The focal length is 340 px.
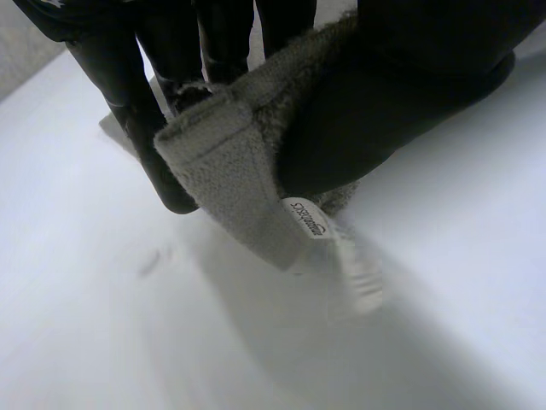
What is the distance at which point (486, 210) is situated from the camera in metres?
0.157

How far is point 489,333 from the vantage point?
13.3 cm

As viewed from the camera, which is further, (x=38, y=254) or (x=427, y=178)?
(x=38, y=254)

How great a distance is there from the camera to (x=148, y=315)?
19.8 centimetres

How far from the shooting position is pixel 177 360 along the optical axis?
176 mm

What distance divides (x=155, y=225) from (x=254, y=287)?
3.84 inches

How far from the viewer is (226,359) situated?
166mm

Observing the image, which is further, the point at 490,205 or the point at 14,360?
the point at 14,360

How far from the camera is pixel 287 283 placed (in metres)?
0.173

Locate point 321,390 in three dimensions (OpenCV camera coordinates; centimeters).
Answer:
(2.0, 7.8, 14.2)

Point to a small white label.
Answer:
[308,219]

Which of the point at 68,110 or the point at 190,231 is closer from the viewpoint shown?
the point at 190,231

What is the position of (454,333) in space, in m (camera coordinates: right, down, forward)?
(0.074, 0.052, 0.136)

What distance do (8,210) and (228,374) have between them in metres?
0.317

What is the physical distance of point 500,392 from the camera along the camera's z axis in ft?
0.403

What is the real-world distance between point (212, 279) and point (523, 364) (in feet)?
0.483

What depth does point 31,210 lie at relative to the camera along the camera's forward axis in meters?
0.320

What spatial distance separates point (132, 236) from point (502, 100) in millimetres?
249
